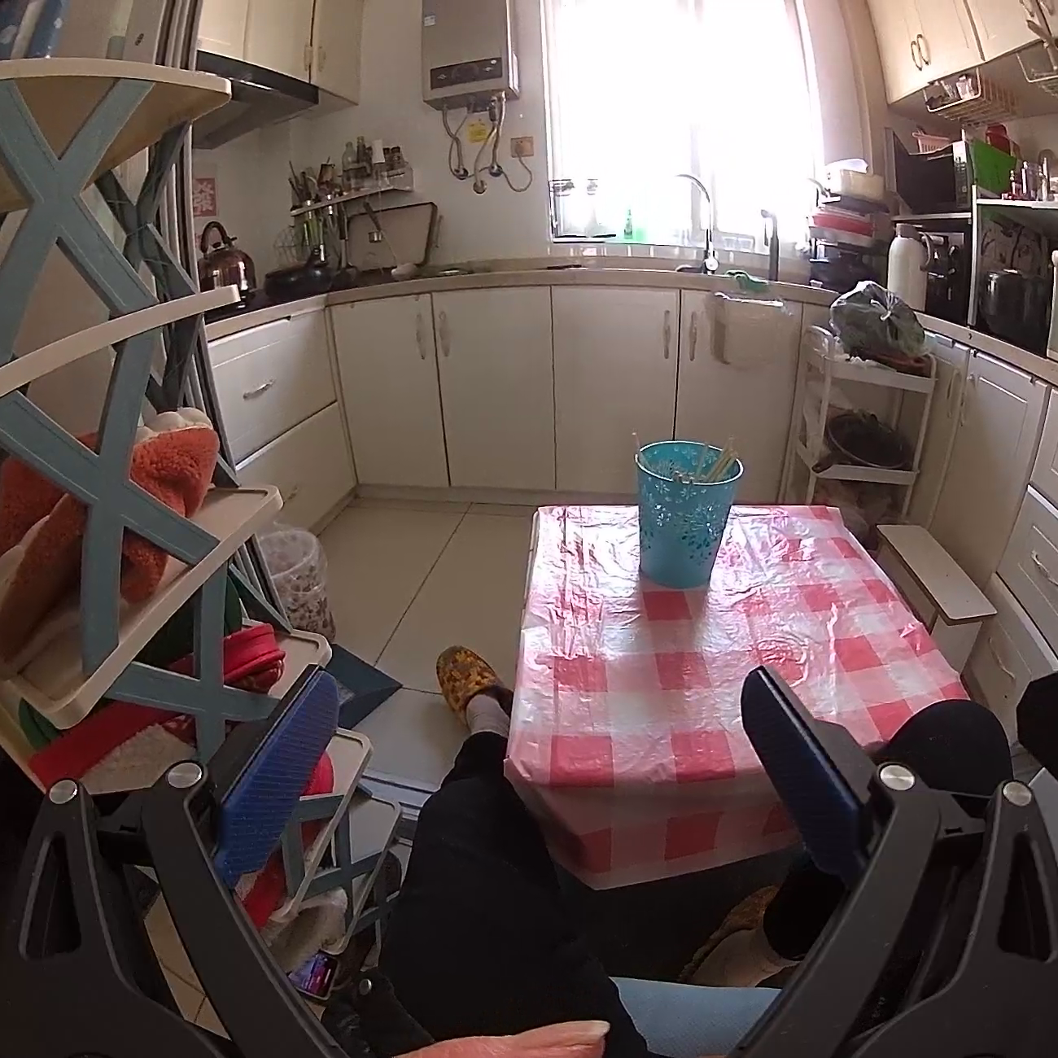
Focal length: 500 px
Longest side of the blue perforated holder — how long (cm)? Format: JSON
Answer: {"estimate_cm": 19.8}
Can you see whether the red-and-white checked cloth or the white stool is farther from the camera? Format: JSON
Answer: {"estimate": "white stool"}
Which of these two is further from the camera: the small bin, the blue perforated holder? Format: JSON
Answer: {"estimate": "small bin"}
